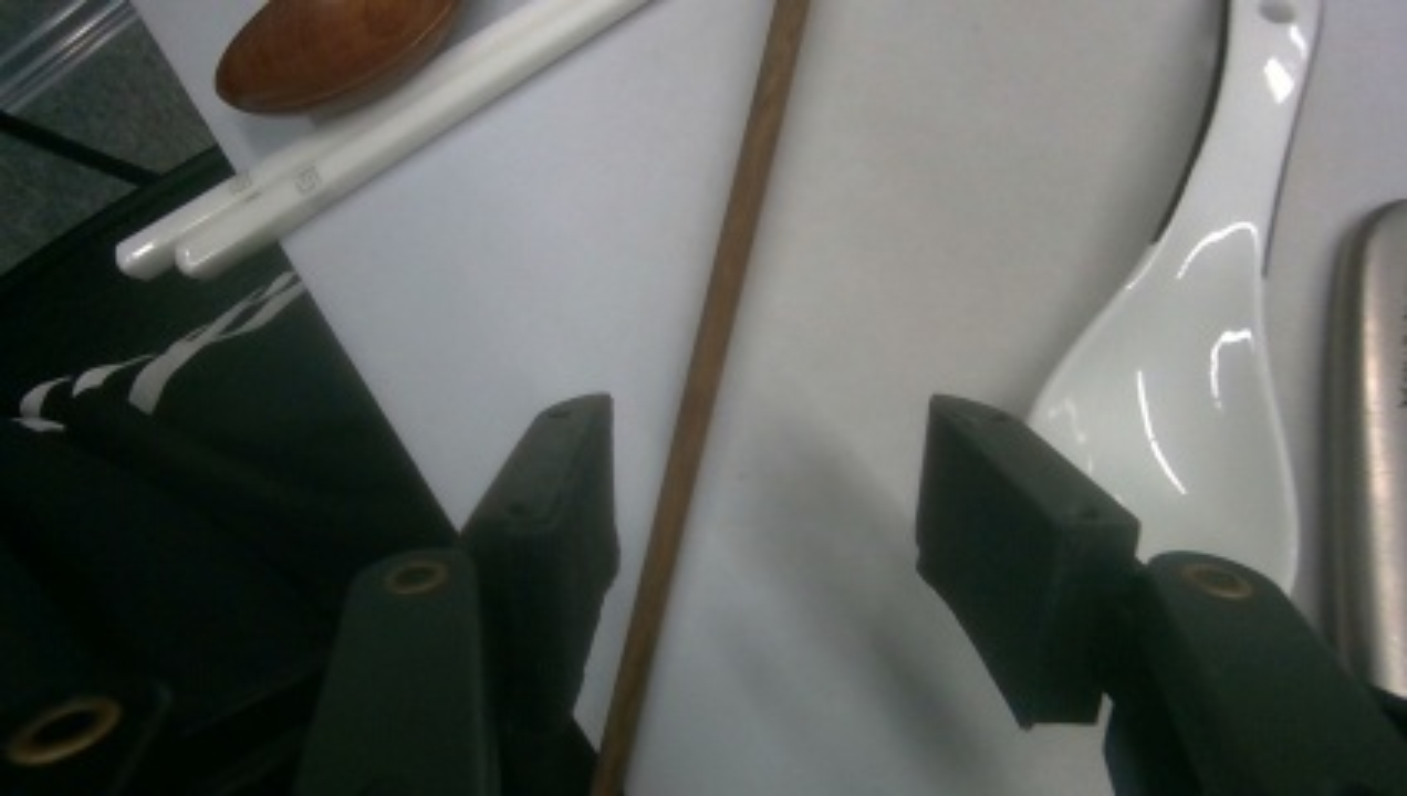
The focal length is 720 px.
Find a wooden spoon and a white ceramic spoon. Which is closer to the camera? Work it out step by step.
Wooden spoon: at (320, 54), depth ≈ 14.5 cm
White ceramic spoon: at (1156, 402), depth ≈ 11.9 cm
Depths: 11.9 < 14.5
Answer: white ceramic spoon
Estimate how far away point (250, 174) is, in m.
0.15
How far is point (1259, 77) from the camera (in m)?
0.13
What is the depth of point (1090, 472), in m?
0.12
